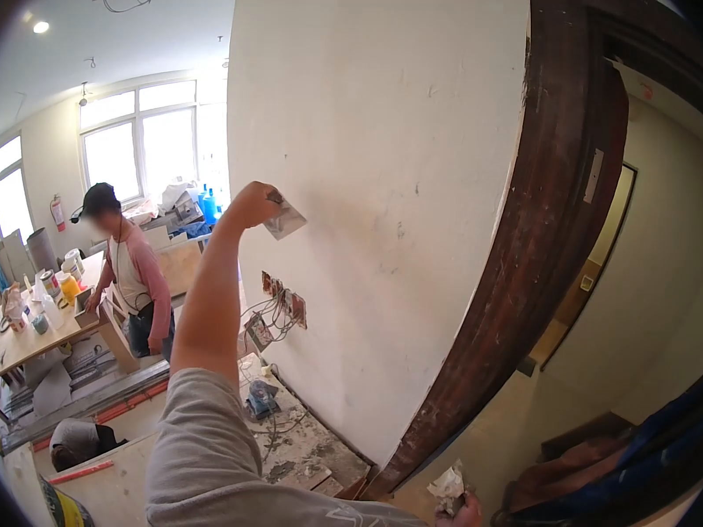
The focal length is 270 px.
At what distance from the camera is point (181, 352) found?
28.4 cm

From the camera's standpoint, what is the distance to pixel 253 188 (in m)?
0.444

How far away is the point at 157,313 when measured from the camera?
1.128 metres

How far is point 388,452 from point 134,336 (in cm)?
157.3

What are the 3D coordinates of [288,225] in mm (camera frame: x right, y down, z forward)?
(-123, -74, 516)

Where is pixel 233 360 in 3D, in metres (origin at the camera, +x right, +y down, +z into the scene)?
(-0.168, 0.137, 0.338)

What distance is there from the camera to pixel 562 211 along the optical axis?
21.9cm

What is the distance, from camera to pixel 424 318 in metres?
0.417

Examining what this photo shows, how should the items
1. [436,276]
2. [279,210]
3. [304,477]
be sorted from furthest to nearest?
1. [304,477]
2. [279,210]
3. [436,276]

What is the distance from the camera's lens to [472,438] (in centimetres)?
163.0

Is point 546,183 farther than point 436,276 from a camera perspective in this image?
No

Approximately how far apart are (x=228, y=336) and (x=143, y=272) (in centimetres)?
107.1

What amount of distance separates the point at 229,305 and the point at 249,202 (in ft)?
0.580

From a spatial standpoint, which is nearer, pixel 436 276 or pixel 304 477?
pixel 436 276

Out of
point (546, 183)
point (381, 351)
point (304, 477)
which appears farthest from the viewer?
point (304, 477)

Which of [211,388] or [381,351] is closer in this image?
[211,388]

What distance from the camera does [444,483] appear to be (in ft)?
1.135

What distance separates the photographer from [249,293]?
37.46 inches

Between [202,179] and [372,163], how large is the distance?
339.3 cm

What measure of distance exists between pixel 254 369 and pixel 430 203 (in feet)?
3.511

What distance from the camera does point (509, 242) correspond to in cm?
27.4

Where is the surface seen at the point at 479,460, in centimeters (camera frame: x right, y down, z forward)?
(93.1, 143.7, 141.0)

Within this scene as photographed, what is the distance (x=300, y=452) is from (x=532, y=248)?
960 millimetres
